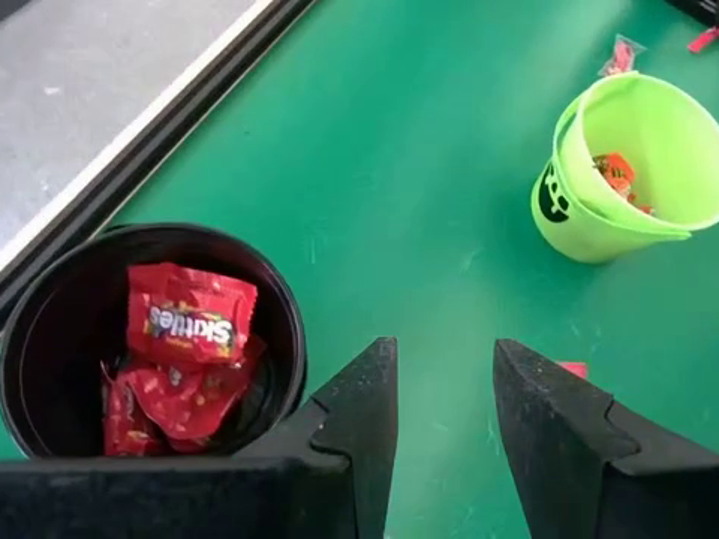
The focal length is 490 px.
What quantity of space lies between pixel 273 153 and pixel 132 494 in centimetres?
43.1

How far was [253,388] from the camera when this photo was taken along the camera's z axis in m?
0.34

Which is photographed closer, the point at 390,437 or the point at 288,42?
the point at 390,437

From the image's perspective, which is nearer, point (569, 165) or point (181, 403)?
point (181, 403)

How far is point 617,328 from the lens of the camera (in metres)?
0.43

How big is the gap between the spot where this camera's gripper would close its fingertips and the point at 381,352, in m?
0.02

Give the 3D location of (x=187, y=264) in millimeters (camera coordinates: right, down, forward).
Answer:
(-107, -3, 316)

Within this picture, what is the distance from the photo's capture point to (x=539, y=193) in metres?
0.44

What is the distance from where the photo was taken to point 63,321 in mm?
288

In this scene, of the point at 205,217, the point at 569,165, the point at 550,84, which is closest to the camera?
the point at 569,165

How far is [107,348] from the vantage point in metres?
0.33

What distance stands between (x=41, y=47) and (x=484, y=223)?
4.952 ft

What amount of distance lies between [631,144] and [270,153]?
0.34 meters

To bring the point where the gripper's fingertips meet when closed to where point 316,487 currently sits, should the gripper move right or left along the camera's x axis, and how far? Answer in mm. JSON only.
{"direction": "left", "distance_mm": 24}

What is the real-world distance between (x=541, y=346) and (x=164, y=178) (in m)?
0.35

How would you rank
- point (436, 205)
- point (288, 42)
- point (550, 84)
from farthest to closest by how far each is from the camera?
point (550, 84)
point (288, 42)
point (436, 205)

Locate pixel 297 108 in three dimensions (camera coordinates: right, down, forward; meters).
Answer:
(-0.058, -0.152, 0.468)

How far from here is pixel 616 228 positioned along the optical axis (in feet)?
1.19

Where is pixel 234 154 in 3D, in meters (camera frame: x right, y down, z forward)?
(-0.109, -0.101, 0.440)

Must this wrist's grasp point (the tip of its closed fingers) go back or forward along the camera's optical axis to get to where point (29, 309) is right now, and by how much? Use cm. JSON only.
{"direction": "forward", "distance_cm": 15.4}

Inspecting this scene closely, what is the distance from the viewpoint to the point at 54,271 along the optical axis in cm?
26.8

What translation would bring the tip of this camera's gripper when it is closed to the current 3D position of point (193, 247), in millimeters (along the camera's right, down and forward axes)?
(-119, -33, 192)

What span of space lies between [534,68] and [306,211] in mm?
319

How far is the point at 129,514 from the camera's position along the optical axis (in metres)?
0.04

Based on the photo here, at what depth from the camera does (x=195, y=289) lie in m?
0.32

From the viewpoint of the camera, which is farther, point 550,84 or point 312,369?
point 550,84

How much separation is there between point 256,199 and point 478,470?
288 mm
